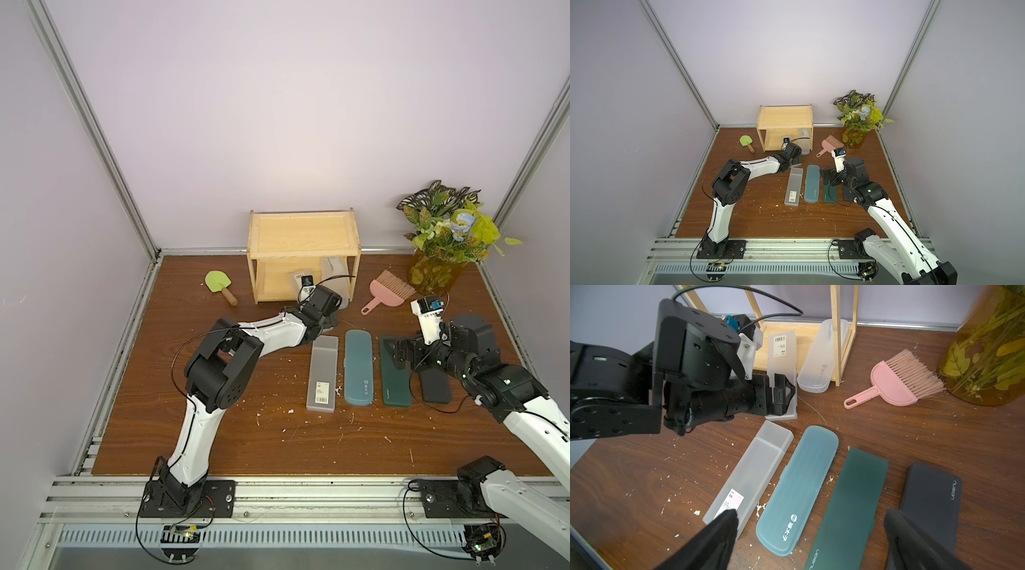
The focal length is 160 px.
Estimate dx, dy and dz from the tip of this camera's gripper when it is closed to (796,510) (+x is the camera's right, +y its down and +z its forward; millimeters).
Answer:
(-14, 83, 182)

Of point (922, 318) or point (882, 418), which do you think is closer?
point (882, 418)

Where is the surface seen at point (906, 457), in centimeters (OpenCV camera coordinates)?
(18.7, 5.0, 29.6)

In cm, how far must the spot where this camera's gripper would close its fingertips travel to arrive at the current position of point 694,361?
18.4

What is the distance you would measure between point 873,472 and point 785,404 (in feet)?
0.63

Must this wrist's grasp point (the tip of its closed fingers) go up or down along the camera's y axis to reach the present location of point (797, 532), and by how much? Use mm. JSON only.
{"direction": "down", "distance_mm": 109}

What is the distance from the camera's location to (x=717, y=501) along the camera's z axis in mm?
308

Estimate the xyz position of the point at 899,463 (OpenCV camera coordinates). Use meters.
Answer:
(0.175, 0.059, 0.293)

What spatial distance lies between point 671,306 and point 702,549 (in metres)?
0.20

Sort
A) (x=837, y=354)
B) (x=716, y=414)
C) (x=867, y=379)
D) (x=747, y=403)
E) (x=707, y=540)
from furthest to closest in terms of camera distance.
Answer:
(x=867, y=379) > (x=837, y=354) > (x=747, y=403) > (x=716, y=414) > (x=707, y=540)

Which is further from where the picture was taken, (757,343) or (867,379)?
(867,379)

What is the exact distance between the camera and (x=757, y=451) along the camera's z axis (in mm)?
344

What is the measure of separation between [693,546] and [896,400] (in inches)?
14.88

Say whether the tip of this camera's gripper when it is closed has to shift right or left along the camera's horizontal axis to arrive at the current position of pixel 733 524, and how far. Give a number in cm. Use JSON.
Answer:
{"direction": "left", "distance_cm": 4.3}

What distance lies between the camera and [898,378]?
0.36 m

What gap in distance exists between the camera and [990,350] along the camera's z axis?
0.25 metres

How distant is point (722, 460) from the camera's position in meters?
0.37

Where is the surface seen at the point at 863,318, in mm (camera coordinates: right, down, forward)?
(175, -307, 477)

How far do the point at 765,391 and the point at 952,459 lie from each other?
343mm

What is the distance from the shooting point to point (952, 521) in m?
0.22

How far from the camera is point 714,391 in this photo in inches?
8.68

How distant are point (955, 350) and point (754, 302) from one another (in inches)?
20.16

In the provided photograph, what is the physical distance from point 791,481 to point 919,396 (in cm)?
30.8

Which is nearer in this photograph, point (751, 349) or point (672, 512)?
point (751, 349)

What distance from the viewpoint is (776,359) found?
418mm

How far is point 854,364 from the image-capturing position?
0.42m

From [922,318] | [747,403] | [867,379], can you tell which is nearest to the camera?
[747,403]
